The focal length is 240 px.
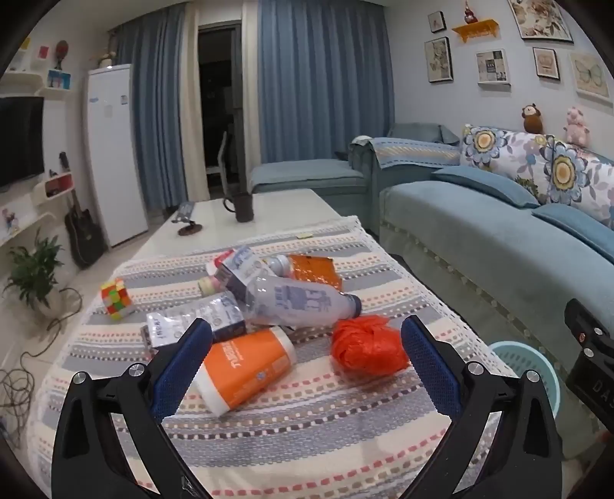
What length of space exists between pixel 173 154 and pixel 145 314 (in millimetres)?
2159

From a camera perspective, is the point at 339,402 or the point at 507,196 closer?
the point at 339,402

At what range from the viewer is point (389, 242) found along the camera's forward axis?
1.269 metres

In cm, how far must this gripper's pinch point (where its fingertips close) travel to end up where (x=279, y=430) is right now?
16.2

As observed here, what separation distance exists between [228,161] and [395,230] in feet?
9.082

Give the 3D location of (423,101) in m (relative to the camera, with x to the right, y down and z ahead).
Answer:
(1.117, -1.478, 1.736)

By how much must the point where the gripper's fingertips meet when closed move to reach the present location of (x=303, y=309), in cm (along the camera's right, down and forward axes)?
(-0.4, 3.0, 13.9)

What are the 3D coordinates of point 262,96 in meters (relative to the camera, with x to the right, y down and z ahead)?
(-0.447, -1.554, 1.920)

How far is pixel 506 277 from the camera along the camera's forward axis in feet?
1.761

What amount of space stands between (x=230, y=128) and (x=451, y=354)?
3.455 meters

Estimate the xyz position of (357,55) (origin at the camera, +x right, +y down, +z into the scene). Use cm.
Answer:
(53.8, -216.5, 185.4)

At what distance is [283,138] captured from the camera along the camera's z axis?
215.7cm

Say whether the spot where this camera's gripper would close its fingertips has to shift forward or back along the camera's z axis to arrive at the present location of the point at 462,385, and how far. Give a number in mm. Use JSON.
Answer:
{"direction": "back", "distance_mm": 73}

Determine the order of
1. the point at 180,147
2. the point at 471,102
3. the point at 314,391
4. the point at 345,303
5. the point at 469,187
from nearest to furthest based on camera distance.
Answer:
the point at 314,391 → the point at 345,303 → the point at 469,187 → the point at 471,102 → the point at 180,147

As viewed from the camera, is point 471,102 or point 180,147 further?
point 180,147

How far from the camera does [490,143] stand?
94.8 cm

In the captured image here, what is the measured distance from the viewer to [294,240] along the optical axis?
0.609 m

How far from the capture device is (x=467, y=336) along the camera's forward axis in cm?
27.8

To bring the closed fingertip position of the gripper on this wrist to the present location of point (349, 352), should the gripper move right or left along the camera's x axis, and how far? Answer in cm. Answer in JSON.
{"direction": "right", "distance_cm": 4.1}

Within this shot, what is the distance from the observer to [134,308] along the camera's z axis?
36.1 cm

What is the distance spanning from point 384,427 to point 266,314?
18.1 cm

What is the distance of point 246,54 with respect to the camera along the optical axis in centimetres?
165.7

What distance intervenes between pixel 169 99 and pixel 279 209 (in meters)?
1.974

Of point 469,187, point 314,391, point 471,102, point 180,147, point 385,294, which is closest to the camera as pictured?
point 314,391

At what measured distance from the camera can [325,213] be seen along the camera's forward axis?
32.55 inches

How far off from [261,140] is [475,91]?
2.005 m

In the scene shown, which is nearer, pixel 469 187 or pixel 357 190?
pixel 469 187
